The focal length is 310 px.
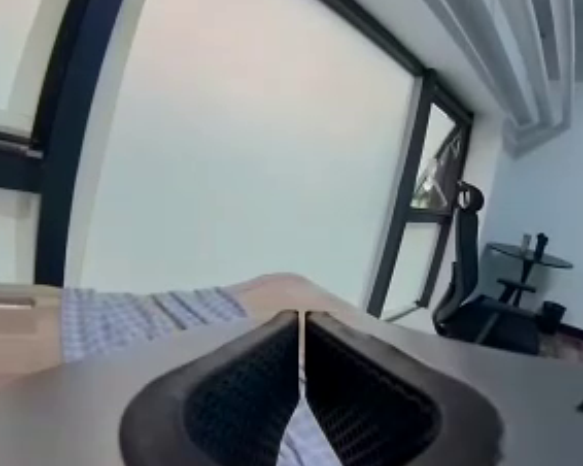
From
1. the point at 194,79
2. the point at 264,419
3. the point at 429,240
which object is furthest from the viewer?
the point at 429,240

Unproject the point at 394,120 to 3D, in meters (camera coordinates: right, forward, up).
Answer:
(0.595, 1.639, 0.628)

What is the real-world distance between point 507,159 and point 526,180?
333 millimetres

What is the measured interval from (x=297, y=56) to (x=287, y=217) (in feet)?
2.166

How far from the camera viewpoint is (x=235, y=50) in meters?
0.901

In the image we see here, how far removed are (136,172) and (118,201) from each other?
100 mm

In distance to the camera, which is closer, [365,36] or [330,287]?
[365,36]

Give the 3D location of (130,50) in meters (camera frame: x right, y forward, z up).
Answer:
(-0.453, 0.703, 0.481)

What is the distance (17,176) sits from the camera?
0.578m

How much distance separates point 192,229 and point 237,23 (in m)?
0.714

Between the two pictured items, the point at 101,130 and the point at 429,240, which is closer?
the point at 101,130

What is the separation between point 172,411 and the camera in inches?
2.58

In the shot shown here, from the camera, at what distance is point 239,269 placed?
122.9 cm

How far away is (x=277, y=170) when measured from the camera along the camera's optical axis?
1.190 meters

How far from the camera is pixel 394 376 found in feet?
0.252

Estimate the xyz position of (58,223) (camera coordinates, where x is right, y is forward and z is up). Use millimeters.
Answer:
(-555, 657, -1)

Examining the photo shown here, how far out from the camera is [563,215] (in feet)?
7.923

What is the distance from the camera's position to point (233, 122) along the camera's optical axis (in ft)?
3.274

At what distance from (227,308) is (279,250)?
0.736m

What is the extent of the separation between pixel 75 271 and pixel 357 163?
1.276m

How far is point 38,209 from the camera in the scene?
0.624 meters

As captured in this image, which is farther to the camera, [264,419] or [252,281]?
[252,281]

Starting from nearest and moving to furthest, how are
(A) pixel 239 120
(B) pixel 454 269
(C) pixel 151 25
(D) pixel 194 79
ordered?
(C) pixel 151 25 → (D) pixel 194 79 → (A) pixel 239 120 → (B) pixel 454 269
